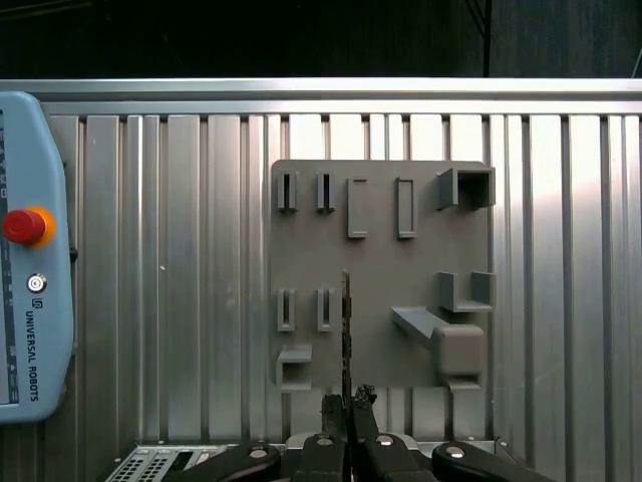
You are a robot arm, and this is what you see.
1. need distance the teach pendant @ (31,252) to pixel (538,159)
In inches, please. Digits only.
18.9
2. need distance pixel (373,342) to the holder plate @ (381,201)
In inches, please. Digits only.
5.3
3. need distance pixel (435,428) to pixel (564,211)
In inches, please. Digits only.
9.7
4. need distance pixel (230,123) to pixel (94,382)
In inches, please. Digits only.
11.2
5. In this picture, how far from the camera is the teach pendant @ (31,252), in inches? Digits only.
13.6
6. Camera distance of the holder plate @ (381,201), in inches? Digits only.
15.0
